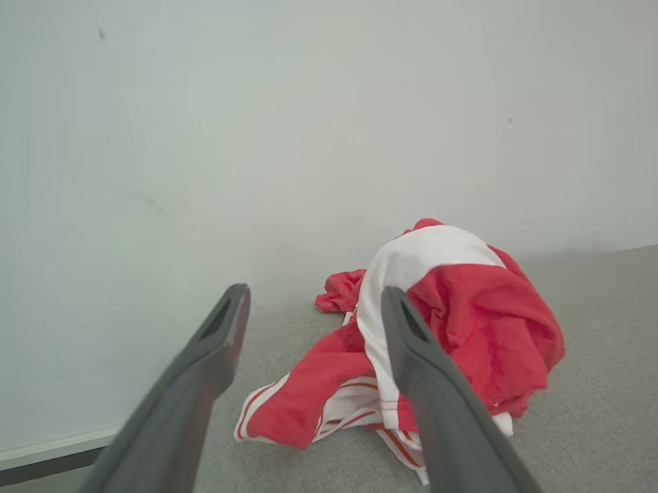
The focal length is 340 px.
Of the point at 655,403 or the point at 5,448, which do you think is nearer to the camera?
the point at 655,403

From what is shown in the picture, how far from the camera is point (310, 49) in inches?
15.24

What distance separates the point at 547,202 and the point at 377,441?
60.8cm

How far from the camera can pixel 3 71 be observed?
0.966ft

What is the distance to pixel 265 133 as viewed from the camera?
40.8 centimetres

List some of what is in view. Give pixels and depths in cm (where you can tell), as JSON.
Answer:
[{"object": "red clothing", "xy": [464, 322]}, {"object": "grey seat", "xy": [635, 355], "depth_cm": 28.4}]

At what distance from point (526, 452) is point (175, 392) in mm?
234

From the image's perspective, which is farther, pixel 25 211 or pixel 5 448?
pixel 5 448

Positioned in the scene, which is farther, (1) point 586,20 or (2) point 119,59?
(1) point 586,20

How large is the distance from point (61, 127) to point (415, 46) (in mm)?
410

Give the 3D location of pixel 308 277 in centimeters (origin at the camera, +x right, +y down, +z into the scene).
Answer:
(-3.3, 4.9, 52.2)

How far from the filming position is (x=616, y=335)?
0.310 m

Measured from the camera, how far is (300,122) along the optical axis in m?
0.417

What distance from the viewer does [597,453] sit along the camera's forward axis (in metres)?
0.201

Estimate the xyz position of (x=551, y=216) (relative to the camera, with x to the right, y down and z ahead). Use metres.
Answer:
(0.435, -0.058, 0.661)

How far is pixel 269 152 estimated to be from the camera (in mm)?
418

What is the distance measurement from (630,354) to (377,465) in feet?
0.839

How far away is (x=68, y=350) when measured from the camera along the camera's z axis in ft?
1.401
